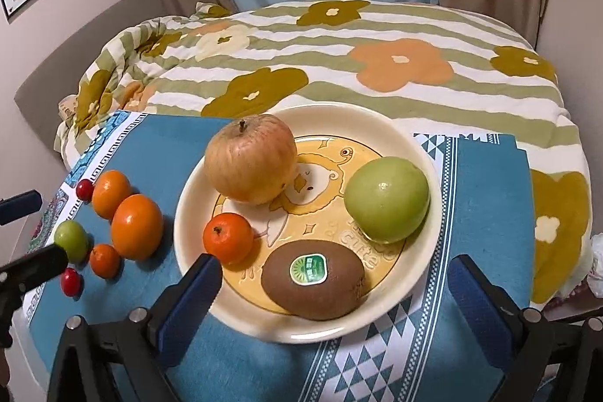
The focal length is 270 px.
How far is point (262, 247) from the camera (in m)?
0.195
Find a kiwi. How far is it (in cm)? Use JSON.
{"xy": [314, 280], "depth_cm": 13.7}
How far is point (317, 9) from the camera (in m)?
0.949
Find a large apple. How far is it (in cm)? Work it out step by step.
Pixel: (387, 195)
Endpoints: (365, 164), (414, 231)
Apparent span = sqrt((414 - 365)**2 + (231 - 164)**2) = 83 px
Real span ~ 5.2 cm
Distance from the camera = focal length * real span / apparent span = 270 * 5.2 / 83 = 16.9 cm
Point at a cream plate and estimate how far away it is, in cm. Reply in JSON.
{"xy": [343, 124], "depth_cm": 24.1}
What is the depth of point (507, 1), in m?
0.847
